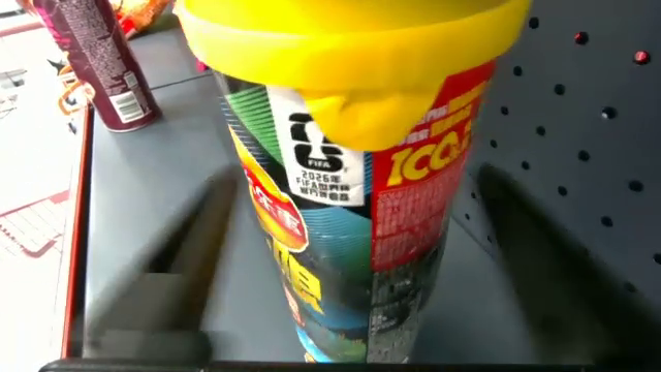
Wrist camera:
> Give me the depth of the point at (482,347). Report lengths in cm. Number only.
21.5
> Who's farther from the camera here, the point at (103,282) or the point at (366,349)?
point at (103,282)
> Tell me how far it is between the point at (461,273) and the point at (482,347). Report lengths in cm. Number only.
5.4
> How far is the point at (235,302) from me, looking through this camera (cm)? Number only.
24.2
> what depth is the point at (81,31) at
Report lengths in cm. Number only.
32.9
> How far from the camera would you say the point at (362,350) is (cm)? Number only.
12.3
